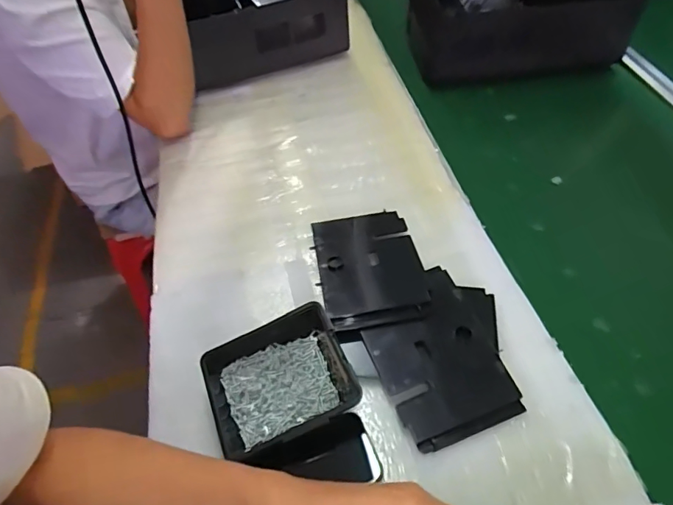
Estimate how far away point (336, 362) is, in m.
0.457
